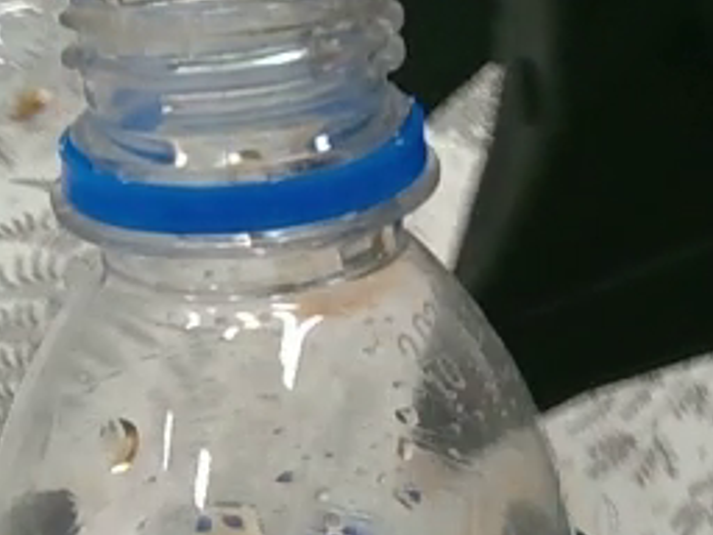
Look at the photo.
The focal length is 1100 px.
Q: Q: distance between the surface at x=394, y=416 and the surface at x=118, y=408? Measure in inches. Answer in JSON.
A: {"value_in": 0.9}
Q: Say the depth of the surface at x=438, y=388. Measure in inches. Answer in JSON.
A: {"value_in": 3.6}
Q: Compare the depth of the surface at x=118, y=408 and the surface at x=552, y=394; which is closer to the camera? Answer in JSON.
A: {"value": "surface at x=118, y=408"}
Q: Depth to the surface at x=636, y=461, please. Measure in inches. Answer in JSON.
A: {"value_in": 16.0}
